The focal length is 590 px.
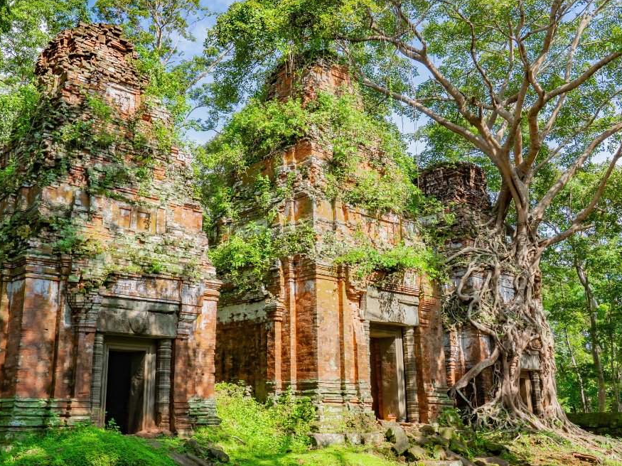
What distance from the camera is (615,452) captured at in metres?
13.0

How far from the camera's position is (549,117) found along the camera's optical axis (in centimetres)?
1861

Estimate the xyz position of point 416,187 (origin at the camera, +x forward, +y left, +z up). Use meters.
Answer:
(14.88, -2.63, 1.13)

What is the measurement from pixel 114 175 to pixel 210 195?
912cm

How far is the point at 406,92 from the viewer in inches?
726

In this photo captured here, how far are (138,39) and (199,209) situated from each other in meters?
9.25

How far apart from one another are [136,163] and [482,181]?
10800mm

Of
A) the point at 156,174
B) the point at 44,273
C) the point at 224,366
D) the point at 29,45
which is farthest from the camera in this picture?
the point at 29,45

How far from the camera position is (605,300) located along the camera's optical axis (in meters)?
22.4

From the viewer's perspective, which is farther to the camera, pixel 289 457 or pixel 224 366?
pixel 224 366

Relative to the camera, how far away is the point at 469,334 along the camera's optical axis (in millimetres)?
14770

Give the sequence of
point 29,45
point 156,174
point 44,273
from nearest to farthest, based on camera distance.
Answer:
point 44,273, point 156,174, point 29,45

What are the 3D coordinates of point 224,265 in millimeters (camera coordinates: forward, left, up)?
(12967, 1908, -714)

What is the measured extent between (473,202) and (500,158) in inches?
70.6

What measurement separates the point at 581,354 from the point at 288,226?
1079 inches

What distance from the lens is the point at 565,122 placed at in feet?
59.8

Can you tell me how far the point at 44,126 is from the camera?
952 centimetres

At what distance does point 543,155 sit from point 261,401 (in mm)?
12569

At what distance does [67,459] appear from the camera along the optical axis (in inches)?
261

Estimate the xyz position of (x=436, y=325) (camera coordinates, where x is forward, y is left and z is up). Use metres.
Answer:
(14.08, -2.94, -2.17)

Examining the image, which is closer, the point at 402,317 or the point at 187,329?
the point at 187,329

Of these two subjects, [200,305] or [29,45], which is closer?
[200,305]

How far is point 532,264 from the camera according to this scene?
52.1ft
